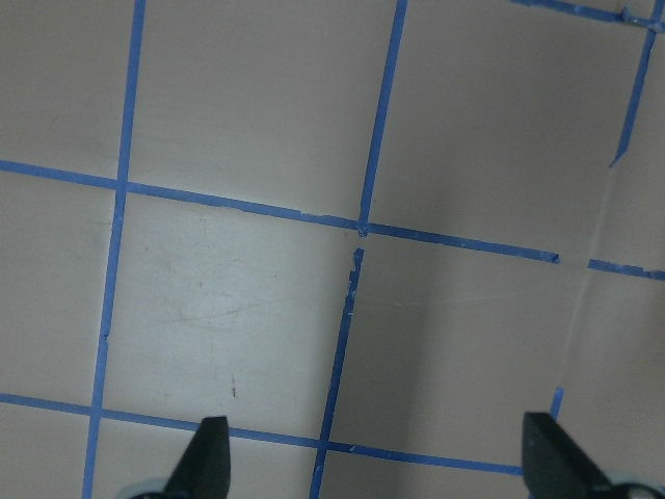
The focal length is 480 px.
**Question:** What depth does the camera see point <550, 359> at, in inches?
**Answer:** 20.0 in

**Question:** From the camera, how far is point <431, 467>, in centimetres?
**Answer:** 52.3 cm

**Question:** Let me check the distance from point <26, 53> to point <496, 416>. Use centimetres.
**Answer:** 58.9 cm

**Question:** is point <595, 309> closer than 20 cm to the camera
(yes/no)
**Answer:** No

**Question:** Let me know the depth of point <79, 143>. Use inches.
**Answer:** 18.1 in

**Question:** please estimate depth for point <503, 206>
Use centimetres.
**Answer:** 48.2 cm

